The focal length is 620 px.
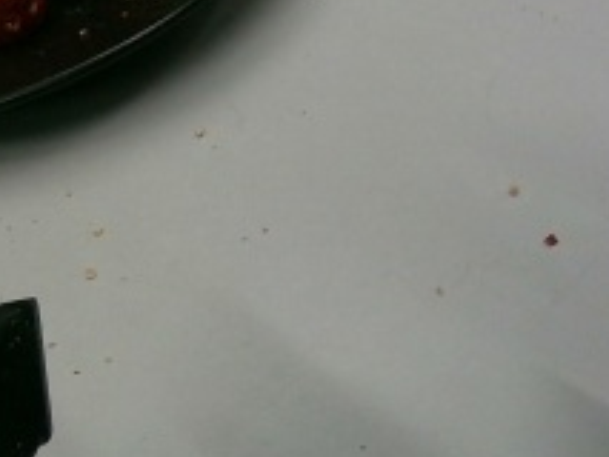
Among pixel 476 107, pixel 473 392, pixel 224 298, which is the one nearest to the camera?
pixel 473 392

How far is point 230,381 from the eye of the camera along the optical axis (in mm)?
127

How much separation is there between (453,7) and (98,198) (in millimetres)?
116

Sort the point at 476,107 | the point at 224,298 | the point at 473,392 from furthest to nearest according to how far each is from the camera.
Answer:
the point at 476,107
the point at 224,298
the point at 473,392

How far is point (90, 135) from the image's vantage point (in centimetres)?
18.5

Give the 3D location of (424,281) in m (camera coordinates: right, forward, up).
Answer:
(0.026, 0.133, -0.011)

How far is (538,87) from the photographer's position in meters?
0.16

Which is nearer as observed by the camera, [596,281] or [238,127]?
[596,281]

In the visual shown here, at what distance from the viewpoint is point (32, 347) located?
0.08 metres

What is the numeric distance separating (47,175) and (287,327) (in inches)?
3.57

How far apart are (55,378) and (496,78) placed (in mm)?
132

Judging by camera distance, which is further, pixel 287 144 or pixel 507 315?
pixel 287 144

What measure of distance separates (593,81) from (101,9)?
15.0 centimetres

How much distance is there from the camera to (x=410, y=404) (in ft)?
0.38

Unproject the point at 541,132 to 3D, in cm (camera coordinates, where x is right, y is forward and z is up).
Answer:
(5.7, 15.2, 2.3)

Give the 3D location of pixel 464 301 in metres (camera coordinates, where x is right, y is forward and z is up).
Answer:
(0.033, 0.128, -0.015)

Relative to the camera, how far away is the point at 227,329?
0.442 ft

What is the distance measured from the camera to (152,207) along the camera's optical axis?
6.37 inches

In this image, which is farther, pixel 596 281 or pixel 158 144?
pixel 158 144

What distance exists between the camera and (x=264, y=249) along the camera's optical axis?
5.76 inches

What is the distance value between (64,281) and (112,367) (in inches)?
1.18

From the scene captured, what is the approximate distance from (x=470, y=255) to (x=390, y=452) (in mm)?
46

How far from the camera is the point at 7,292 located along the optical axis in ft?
0.50
